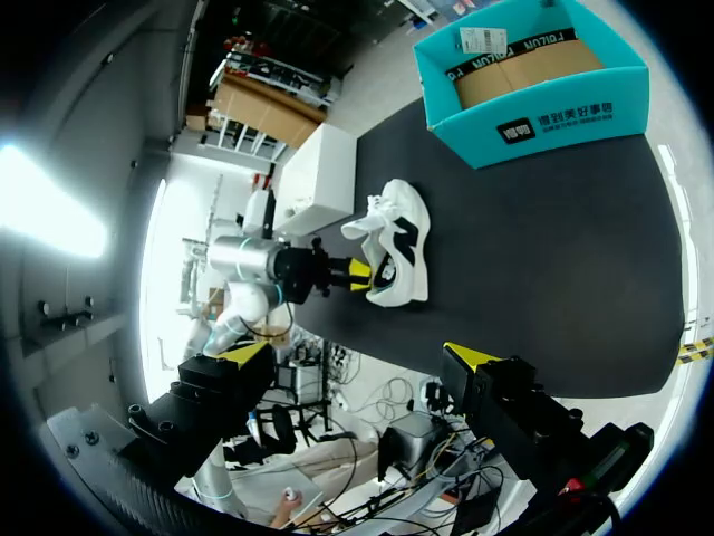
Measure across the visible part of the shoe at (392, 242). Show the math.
Real span ≈ 24.4 cm
Edge pixels: (374, 195), (415, 301)
Apparent span = √((415 − 374)² + (301 − 195)²) = 114 px
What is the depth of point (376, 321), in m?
0.584
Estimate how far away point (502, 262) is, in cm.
34.9
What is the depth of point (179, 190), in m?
3.849
